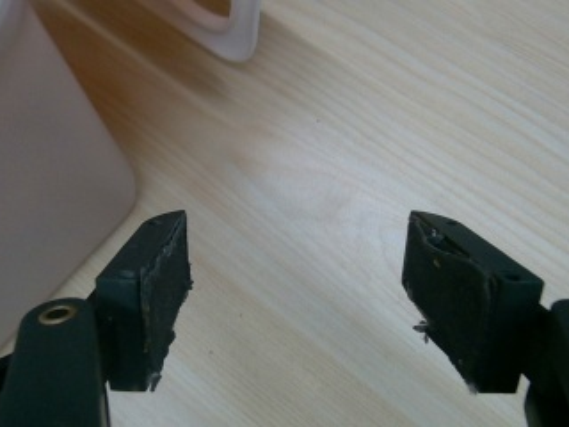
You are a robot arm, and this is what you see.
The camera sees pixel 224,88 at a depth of 22.7 cm.
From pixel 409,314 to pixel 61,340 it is 17.0 cm.
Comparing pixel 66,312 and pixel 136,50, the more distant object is pixel 136,50.
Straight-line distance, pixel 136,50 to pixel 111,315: 20.9 cm.
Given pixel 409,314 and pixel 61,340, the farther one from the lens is pixel 409,314.
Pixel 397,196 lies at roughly 21.5 cm from the camera.
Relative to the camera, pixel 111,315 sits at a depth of 6.8 cm.
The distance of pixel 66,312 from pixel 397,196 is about 18.1 cm.
